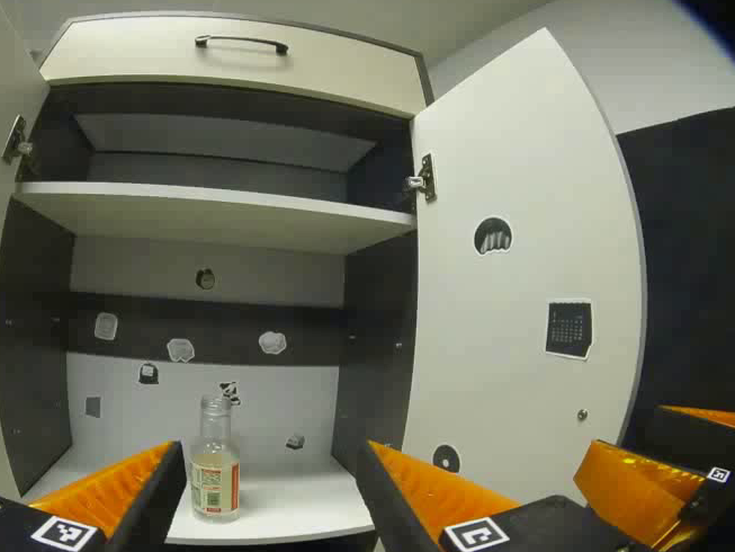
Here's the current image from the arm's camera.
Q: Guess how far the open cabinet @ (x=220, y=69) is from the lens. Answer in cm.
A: 34.4 centimeters
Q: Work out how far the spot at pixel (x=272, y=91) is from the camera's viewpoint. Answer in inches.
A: 15.2 inches
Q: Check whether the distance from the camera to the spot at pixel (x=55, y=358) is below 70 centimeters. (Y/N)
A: Y
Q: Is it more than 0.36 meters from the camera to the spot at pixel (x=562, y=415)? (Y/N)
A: N
